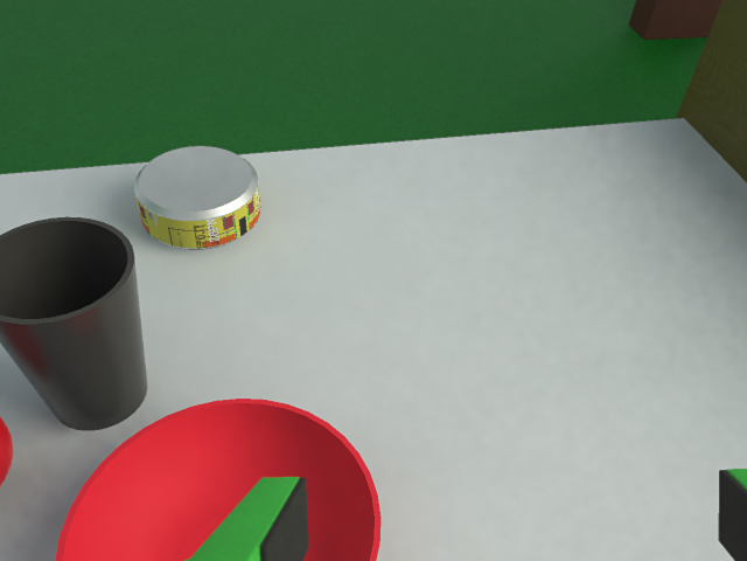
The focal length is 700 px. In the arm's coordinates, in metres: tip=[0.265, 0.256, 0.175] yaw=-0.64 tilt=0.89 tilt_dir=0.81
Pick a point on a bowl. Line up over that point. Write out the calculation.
Bowl: pixel (211, 475)
Where the gripper would land if lowered vertically: below the picture
Offset right in the picture ≈ -0.110 m
Offset up in the picture ≈ 0.125 m
Picture right, in the arm's axes = (cos(yaw), sin(yaw)) = (cos(-0.64), sin(-0.64)) = (0.802, -0.597)
Picture up, in the arm's axes = (-sin(yaw), cos(yaw)) = (0.597, 0.802)
Move = offset right × picture right + offset up × picture up = -0.110 × (0.802, -0.597) + 0.125 × (0.597, 0.802) = (-0.014, 0.166) m
New position = tip + move = (0.265, 0.256) + (-0.014, 0.166) = (0.251, 0.422) m
Length of the move = √((-0.014)² + 0.166²) = 0.167 m
Lined up before moving (within 0.02 m)? 0.167 ≥ 0.02, so no
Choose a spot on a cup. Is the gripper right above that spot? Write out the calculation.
Cup: pixel (75, 346)
Where the gripper would land if lowered vertically: below the picture
Offset right in the picture ≈ -0.170 m
Offset up in the picture ≈ 0.149 m
Picture right, in the arm's axes = (cos(yaw), sin(yaw)) = (cos(-0.64), sin(-0.64)) = (0.802, -0.597)
Picture up, in the arm's axes = (-sin(yaw), cos(yaw)) = (0.597, 0.802)
Move = offset right × picture right + offset up × picture up = -0.170 × (0.802, -0.597) + 0.149 × (0.597, 0.802) = (-0.047, 0.221) m
New position = tip + move = (0.265, 0.256) + (-0.047, 0.221) = (0.218, 0.477) m
Length of the move = √((-0.047)² + 0.221²) = 0.226 m
Lined up (within 0.02 m)? 0.226 ≥ 0.02, so no
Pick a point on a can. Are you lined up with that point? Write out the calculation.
Can: pixel (197, 198)
Where the gripper would land if lowered vertically: below the picture
Offset right in the picture ≈ -0.161 m
Offset up in the picture ≈ 0.320 m
Picture right, in the arm's axes = (cos(yaw), sin(yaw)) = (cos(-0.64), sin(-0.64)) = (0.802, -0.597)
Picture up, in the arm's axes = (-sin(yaw), cos(yaw)) = (0.597, 0.802)
Move = offset right × picture right + offset up × picture up = -0.161 × (0.802, -0.597) + 0.320 × (0.597, 0.802) = (0.062, 0.353) m
New position = tip + move = (0.265, 0.256) + (0.062, 0.353) = (0.327, 0.609) m
Length of the move = √(0.062² + 0.353²) = 0.358 m
Lined up (within 0.02 m)? 0.358 ≥ 0.02, so no
